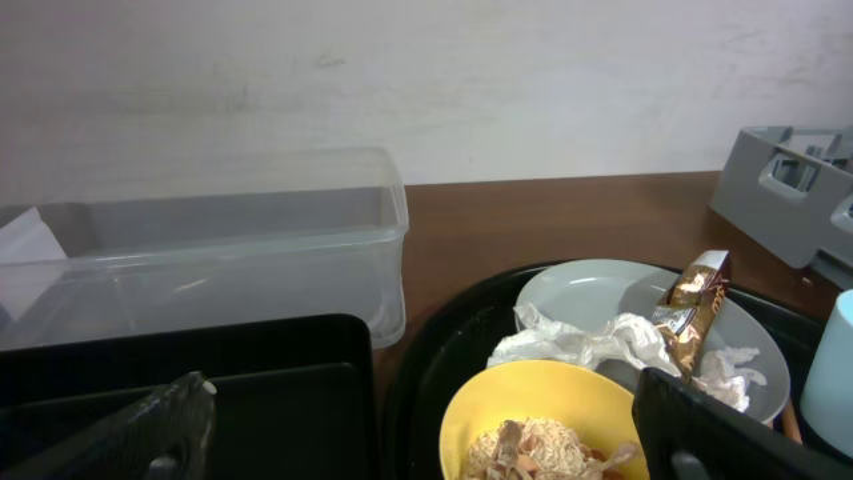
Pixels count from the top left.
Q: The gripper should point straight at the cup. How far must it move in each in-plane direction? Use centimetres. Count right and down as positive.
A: 24, 12
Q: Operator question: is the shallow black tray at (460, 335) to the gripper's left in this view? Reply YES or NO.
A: NO
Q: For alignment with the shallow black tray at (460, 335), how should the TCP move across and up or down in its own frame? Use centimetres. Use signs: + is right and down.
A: 3, 15
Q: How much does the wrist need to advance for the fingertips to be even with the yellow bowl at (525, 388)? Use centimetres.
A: 12
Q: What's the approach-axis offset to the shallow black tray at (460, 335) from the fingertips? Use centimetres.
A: 21
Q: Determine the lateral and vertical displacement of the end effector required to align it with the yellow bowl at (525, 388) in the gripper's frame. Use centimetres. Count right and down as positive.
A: 6, 12
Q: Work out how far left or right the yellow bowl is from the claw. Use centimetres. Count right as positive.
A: 6
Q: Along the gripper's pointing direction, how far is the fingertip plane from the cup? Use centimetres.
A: 12
